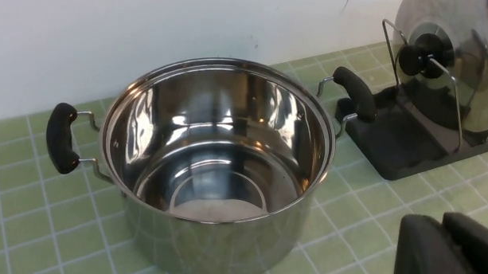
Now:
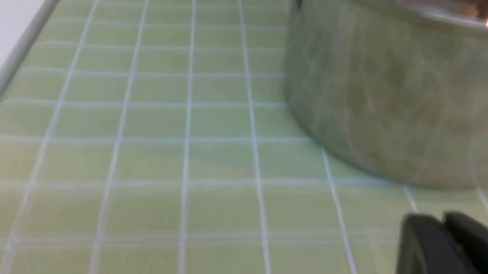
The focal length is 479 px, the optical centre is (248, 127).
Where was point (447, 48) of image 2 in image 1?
[218, 231]
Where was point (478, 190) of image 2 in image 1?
[267, 271]
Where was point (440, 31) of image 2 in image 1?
[211, 226]
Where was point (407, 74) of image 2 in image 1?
[202, 242]
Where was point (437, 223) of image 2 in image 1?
on the gripper
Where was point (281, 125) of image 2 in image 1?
[134, 260]
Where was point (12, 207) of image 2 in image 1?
out of view
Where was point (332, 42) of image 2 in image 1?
[153, 226]
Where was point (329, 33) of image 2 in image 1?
[150, 223]
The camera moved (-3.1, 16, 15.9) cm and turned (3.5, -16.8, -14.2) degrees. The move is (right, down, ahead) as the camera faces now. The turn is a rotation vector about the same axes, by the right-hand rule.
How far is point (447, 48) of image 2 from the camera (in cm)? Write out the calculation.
Same point in image 1: (218, 231)
Lens distortion: small
Corrected for the turn = (218, 231) rotated by (-3.5, 16.8, 14.2) degrees = (330, 271)
Parallax in y = 271 - 48 = 223 px
Pixels from centre = 271 - 127 = 144 px
Depth = (focal length * move down - pixels from centre * move ahead) / parallax = (479 * 16 - 144 * 15.9) / 223 = (7664 - 2289.6) / 223 = 5374.4 / 223 = 24.1 cm
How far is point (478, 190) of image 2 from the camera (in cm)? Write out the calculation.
Same point in image 1: (267, 271)
Lens distortion: small
Corrected for the turn = (267, 271) rotated by (-3.5, 16.8, 14.2) degrees = (371, 329)
Parallax in y = 329 - 190 = 139 px
Pixels from centre = 329 - 127 = 202 px
Depth = (focal length * move down - pixels from centre * move ahead) / parallax = (479 * 16 - 202 * 15.9) / 139 = (7664 - 3211.8) / 139 = 4452.2 / 139 = 32.0 cm
